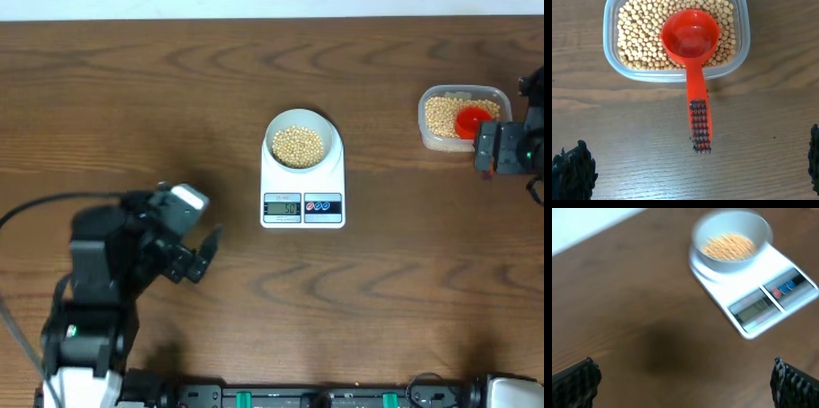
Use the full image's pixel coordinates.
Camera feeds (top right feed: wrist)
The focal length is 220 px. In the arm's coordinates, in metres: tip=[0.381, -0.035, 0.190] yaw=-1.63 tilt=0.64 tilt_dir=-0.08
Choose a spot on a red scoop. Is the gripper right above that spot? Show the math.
Red scoop: pixel (692, 43)
Where the gripper would land: (692, 140)
Gap right in the image ≈ -0.001 m
Gap up in the image ≈ 0.112 m
Image right, in the arm's axes = (cos(yaw), sin(yaw)) = (cos(-1.63), sin(-1.63)) = (-0.059, -0.998)
Image up, in the arm's axes = (-sin(yaw), cos(yaw)) = (0.998, -0.059)
Move = gap right · image right + gap up · image up = -0.001 · (-0.059, -0.998) + 0.112 · (0.998, -0.059) = (0.112, -0.006) m
Target = tip + move = (0.381, -0.035) + (0.112, -0.006) = (0.493, -0.041) m
Length of the move = √(0.112² + (-0.006)²) = 0.112 m
Lined up (within 0.02 m)? 0.112 ≥ 0.02, so no
